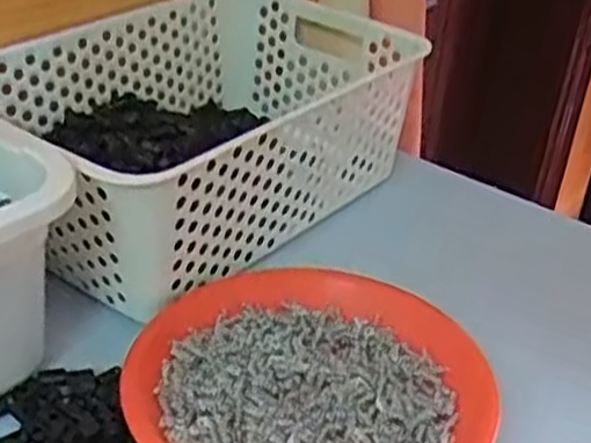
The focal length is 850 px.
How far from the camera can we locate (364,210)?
67.3 cm

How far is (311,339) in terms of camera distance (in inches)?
19.63

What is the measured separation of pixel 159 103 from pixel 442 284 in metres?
0.272

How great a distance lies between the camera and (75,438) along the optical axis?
0.426 metres

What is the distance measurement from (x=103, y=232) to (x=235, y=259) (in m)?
0.099

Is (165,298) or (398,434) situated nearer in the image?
(398,434)

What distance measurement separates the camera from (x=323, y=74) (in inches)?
27.56

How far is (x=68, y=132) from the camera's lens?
591mm

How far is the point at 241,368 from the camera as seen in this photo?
0.468 m

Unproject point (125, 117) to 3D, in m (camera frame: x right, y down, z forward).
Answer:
(-0.122, -0.075, 0.620)

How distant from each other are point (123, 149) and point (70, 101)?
73 millimetres

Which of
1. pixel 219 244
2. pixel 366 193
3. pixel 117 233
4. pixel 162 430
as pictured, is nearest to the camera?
pixel 162 430

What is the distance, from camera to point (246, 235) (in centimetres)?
54.8

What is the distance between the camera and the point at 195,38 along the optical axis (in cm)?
70.6

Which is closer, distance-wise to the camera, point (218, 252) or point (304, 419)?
point (304, 419)

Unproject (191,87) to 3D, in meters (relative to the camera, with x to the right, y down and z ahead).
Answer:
(-0.086, -0.111, 0.715)

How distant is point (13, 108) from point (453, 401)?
35.7cm

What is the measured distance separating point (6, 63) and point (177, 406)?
278 mm

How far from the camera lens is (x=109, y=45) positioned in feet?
2.096

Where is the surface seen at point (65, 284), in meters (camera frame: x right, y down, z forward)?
(-0.144, 0.040, 0.536)

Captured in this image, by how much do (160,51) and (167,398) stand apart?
0.330 m

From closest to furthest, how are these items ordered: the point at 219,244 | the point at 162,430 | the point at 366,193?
the point at 162,430, the point at 219,244, the point at 366,193
